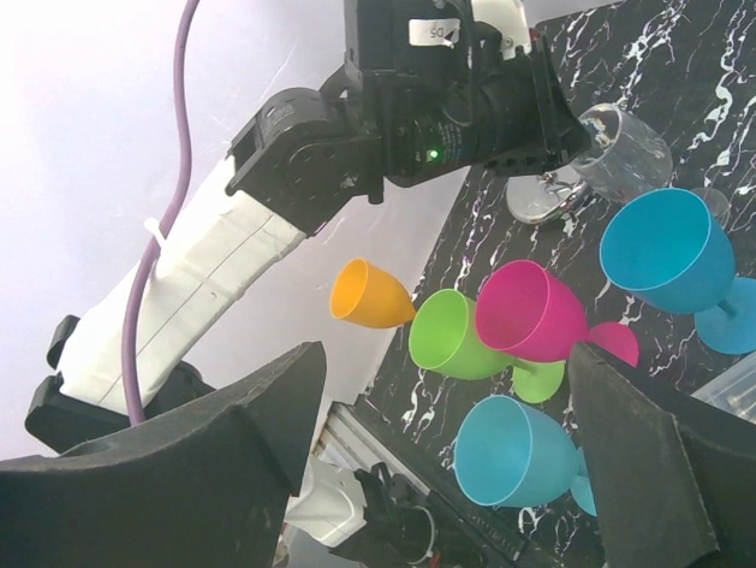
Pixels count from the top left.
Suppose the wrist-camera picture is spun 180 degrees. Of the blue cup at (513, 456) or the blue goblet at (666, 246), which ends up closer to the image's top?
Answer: the blue cup
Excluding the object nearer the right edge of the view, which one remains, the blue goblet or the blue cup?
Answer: the blue cup
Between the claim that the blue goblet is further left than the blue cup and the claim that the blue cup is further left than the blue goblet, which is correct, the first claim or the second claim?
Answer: the second claim
